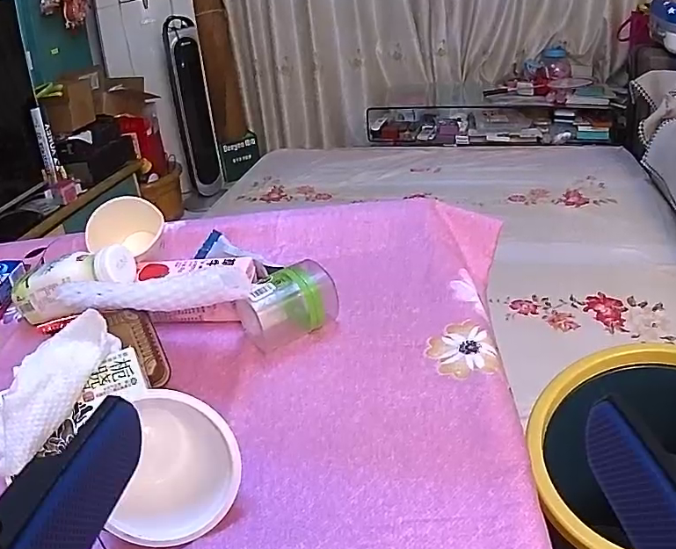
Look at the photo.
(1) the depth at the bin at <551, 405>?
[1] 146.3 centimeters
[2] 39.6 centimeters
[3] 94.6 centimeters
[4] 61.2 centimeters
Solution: [2] 39.6 centimeters
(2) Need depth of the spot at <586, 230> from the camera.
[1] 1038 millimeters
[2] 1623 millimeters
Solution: [2] 1623 millimeters
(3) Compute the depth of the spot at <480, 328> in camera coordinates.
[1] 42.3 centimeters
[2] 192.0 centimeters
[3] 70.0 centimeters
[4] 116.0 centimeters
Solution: [1] 42.3 centimeters
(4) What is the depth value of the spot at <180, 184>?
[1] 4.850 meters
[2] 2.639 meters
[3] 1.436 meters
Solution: [2] 2.639 meters
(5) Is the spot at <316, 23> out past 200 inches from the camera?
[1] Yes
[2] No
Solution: [2] No
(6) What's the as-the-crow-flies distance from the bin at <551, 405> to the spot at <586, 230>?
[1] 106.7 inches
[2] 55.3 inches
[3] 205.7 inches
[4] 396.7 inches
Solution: [2] 55.3 inches
